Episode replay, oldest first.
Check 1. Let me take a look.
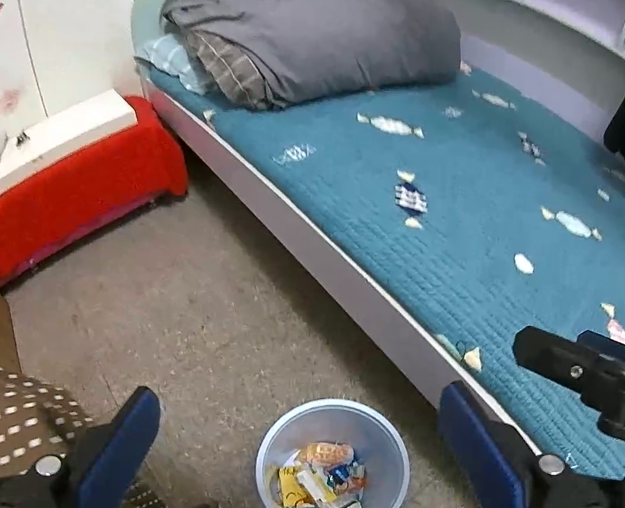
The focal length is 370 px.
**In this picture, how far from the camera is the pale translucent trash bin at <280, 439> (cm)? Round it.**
59cm or so.

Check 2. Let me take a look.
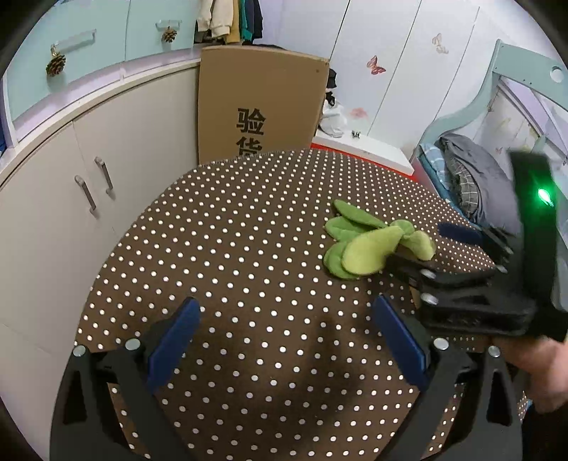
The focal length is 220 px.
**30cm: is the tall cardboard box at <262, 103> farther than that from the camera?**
Yes

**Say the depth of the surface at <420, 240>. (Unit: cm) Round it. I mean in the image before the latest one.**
Around 61cm.

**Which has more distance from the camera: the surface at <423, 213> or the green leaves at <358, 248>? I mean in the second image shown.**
The surface at <423, 213> is farther.

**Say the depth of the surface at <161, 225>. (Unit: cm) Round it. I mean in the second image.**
17cm from the camera.

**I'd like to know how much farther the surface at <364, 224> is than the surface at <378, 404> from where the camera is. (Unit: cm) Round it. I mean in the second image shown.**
10cm more distance.

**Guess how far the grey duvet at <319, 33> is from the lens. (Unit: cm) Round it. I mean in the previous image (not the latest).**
Roughly 82cm from the viewpoint.

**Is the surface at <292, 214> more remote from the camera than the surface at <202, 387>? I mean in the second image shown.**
Yes

